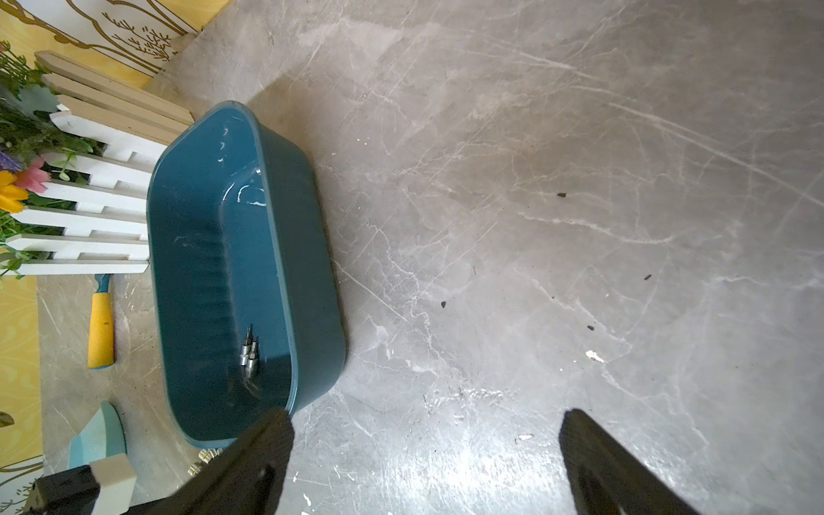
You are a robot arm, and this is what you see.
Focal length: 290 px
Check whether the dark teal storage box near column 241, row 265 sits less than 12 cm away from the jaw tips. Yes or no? No
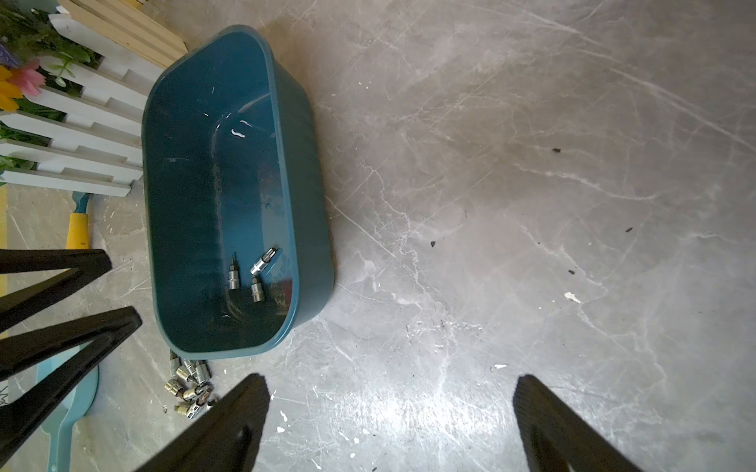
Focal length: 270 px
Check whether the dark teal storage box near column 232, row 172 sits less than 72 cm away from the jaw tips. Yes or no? Yes
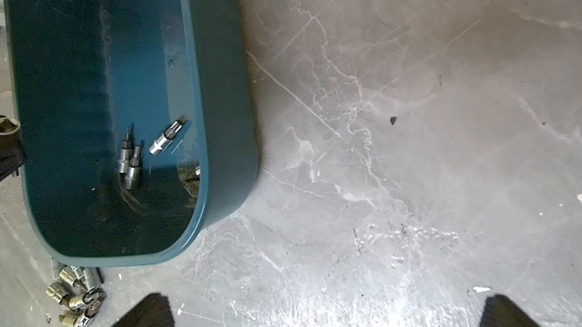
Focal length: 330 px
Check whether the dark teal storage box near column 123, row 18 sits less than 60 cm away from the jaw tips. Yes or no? Yes
